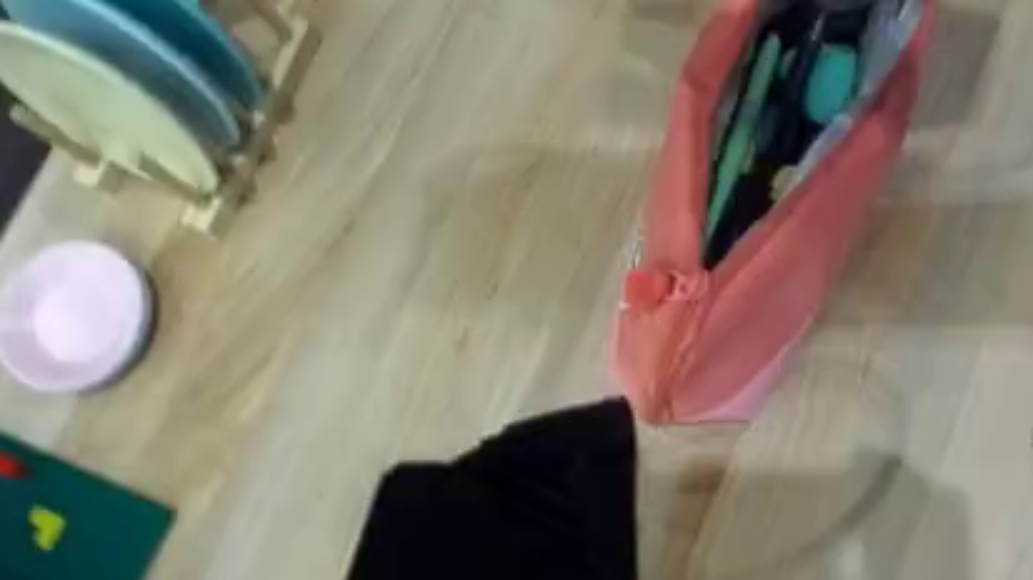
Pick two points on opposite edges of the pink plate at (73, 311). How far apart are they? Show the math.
True span ≈ 7.7 cm
Edges: (72, 243), (72, 391)
Span in pixels = 391 - 243 = 148 px
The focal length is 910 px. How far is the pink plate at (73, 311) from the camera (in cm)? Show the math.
Depth = focal length · true span / span in pixels = 910 · 7.7 / 148 = 47.3 cm
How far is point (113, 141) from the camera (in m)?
0.447
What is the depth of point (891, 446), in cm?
43.2
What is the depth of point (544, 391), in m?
0.450
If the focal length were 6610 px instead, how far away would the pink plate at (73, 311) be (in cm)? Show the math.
Depth = focal length · true span / span in pixels = 6610 · 7.7 / 148 = 343.9 cm
